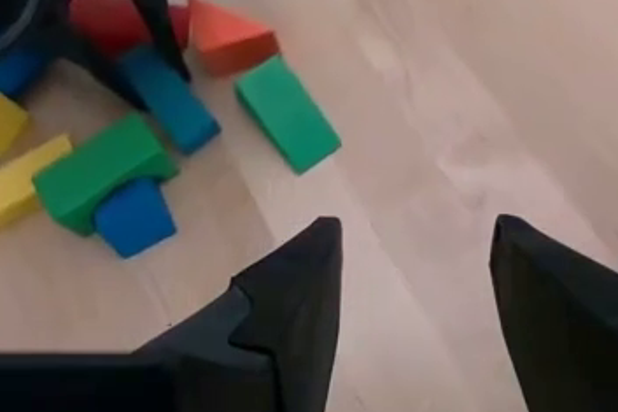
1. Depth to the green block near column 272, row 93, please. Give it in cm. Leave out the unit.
30.2
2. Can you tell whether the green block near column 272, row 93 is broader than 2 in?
no
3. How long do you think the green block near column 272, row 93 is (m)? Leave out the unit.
0.059
